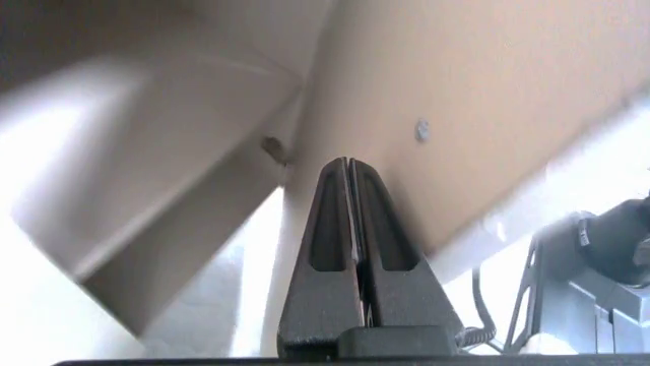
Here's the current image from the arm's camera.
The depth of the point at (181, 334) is 66.3 cm.
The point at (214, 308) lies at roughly 71.3 cm from the camera.
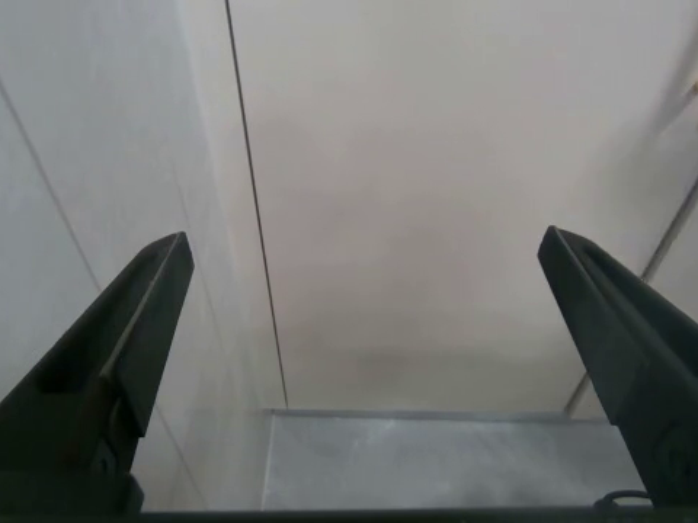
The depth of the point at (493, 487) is 73.7 cm.
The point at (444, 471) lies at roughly 74.7 cm from the camera.
